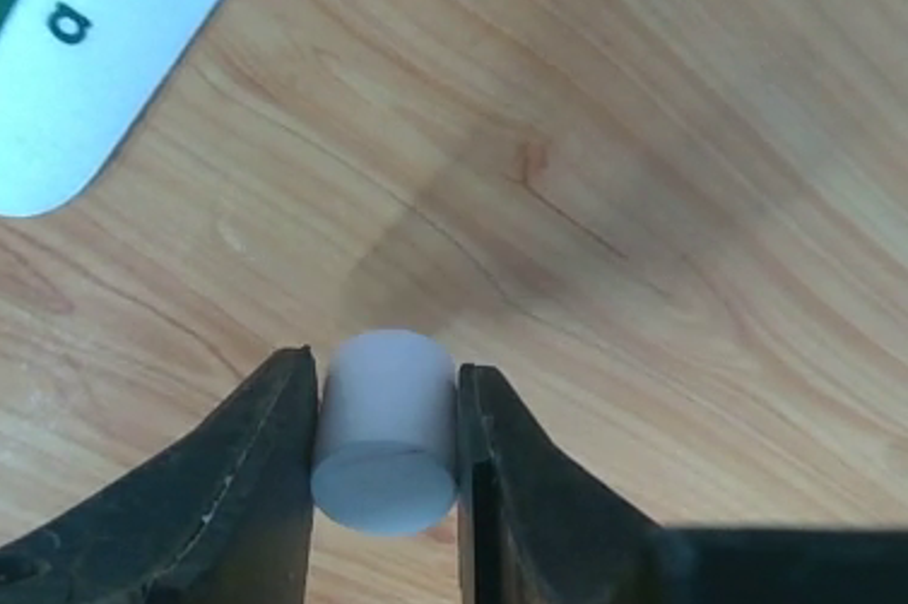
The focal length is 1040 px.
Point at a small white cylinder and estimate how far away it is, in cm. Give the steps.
Location: (386, 451)
Edges: (384, 330), (384, 535)
Apparent span = 535 − 330 = 205 px
True span ≈ 2.8 cm
Distance = focal length × true span ÷ apparent span = 1040 × 2.8 ÷ 205 = 14.2 cm
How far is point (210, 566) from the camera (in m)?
0.077
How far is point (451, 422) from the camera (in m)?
0.138
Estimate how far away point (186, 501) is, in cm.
9.2
